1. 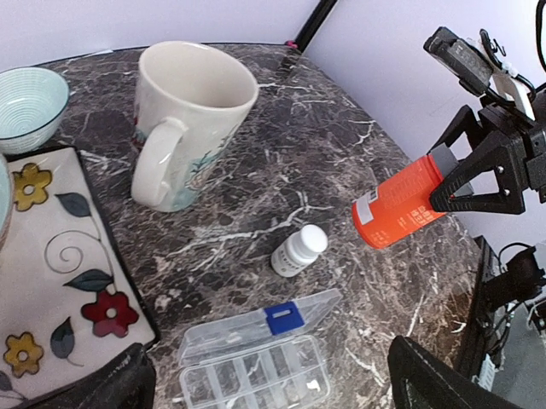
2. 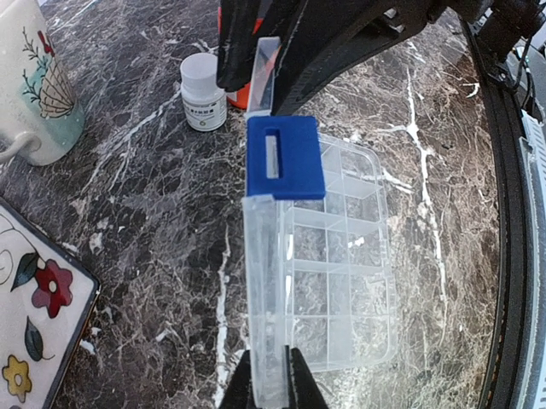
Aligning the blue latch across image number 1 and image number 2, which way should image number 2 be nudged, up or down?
down

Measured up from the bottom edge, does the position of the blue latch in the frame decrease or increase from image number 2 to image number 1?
decrease

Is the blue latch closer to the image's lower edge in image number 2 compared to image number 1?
no

